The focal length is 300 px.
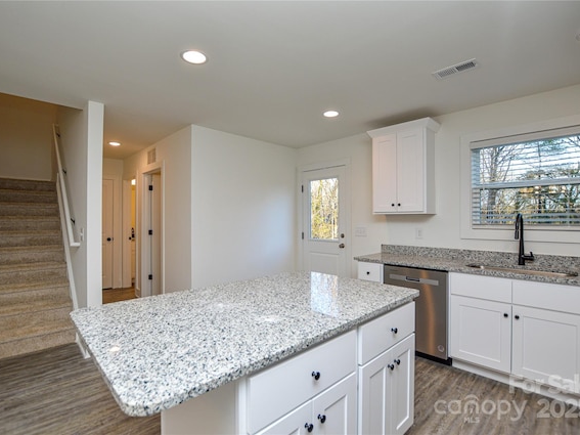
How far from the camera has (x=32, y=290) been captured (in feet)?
10.8

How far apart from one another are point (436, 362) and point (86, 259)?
3432mm

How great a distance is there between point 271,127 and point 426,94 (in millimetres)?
1689

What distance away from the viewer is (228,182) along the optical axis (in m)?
3.81

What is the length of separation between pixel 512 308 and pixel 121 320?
269 cm

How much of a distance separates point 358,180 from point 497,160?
1509 mm

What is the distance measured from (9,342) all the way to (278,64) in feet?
11.4

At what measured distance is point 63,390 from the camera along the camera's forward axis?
2.29 metres

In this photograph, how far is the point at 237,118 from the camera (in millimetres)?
3253

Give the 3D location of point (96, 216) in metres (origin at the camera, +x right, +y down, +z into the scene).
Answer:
(-1.85, -0.01, 2.86)

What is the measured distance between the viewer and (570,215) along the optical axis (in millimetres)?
2521

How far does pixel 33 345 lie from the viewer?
114 inches

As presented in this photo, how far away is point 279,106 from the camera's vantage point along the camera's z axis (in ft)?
9.58

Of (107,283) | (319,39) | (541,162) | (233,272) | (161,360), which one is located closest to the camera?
(161,360)

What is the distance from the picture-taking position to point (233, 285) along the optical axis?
6.30 feet

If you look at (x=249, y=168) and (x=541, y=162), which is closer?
(x=541, y=162)

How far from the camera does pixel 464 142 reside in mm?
3043

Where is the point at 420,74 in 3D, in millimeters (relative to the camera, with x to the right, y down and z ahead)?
(986, -1079, 2277)

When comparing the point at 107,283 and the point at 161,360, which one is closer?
the point at 161,360

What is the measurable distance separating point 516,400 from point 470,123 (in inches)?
95.5

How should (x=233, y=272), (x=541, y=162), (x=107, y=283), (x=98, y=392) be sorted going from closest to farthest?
(x=98, y=392) < (x=541, y=162) < (x=233, y=272) < (x=107, y=283)

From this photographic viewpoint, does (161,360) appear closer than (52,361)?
Yes

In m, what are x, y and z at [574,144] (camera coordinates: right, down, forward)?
(2.36, -0.60, 2.52)
